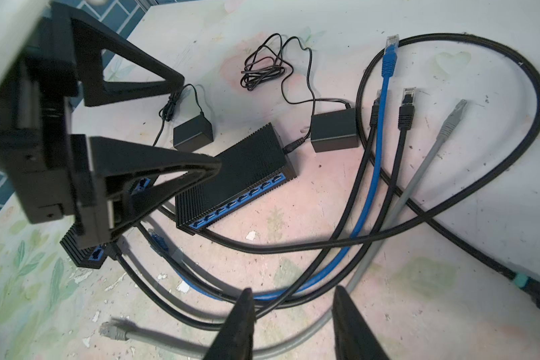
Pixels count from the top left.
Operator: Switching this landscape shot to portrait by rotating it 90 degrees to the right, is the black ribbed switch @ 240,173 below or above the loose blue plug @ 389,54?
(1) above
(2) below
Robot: (1)
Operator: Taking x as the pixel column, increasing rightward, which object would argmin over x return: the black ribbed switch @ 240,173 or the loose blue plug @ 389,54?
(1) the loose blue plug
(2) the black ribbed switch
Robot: (2)
